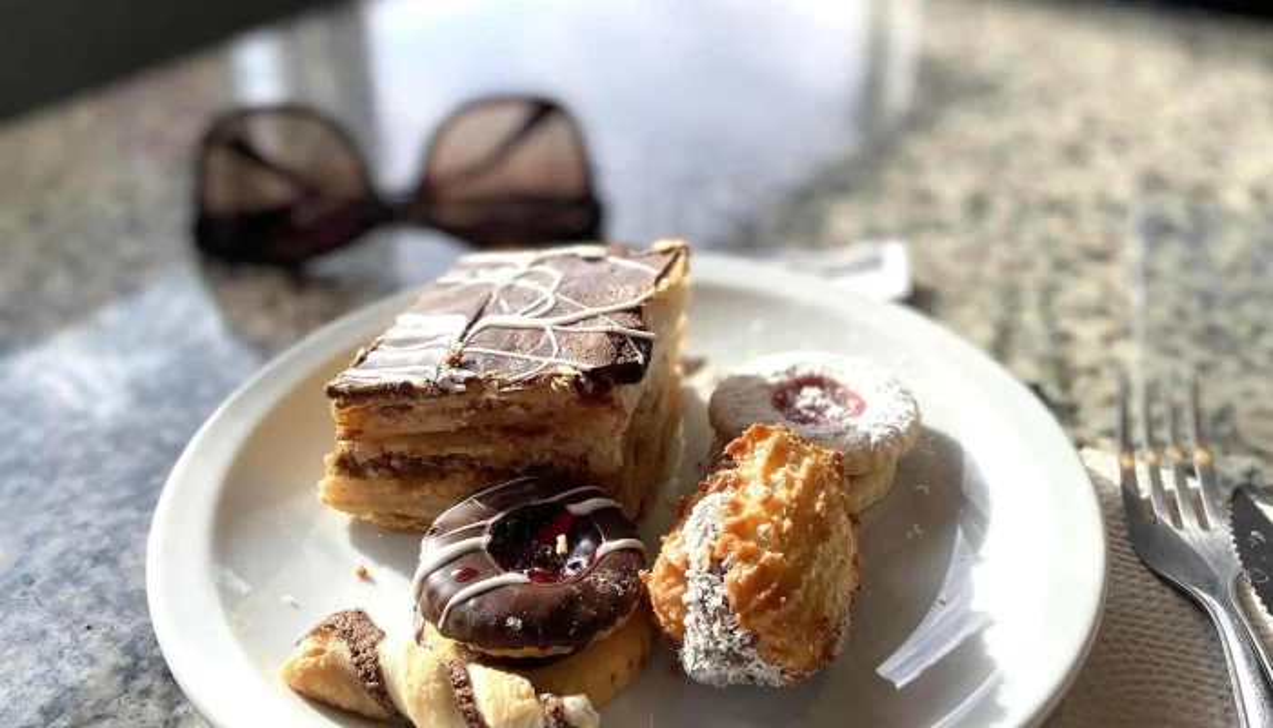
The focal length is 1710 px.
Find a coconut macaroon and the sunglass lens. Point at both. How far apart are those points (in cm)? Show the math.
Coconut macaroon: at (761, 565), depth ~ 36.2 cm
Sunglass lens: at (279, 188), depth ~ 57.2 cm
Difference across the image ~ 17.7 cm
Depth difference = 57.2 - 36.2 = 21.0 cm
Total distance = sqrt(difference across the image**2 + depth difference**2) = sqrt(17.7**2 + 21.0**2) = 27.5 cm
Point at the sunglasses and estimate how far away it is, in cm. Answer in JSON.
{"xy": [337, 199], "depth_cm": 57.4}
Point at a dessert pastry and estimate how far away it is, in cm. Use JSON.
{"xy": [517, 383], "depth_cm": 41.1}
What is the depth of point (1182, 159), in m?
0.646
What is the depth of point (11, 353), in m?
0.527
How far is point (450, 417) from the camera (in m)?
0.423
